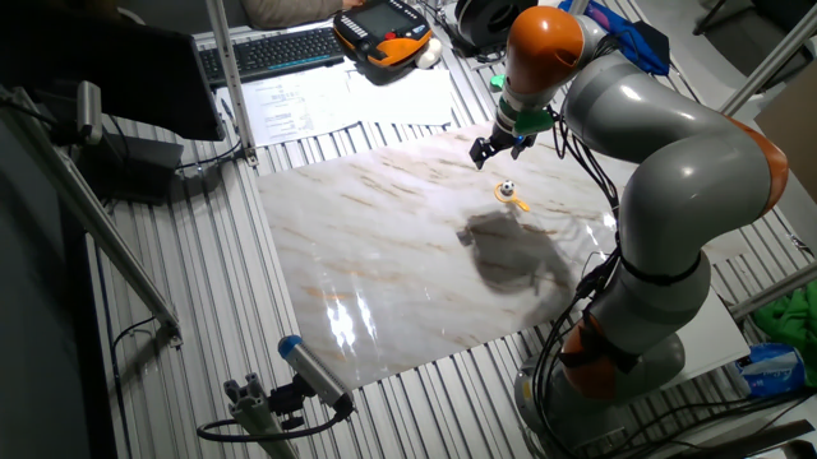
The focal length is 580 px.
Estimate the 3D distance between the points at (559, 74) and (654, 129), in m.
0.235
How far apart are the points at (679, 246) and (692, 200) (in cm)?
7.1
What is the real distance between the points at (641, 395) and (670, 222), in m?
0.392
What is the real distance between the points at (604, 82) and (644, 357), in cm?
43.4
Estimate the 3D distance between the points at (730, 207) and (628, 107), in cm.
20.3
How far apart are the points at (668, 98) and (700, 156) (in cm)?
13.7
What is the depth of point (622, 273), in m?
0.876
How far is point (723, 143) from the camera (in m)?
0.728
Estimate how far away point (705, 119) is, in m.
0.787
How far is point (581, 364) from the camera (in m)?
0.956
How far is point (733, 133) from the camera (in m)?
0.745
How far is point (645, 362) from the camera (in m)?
0.956
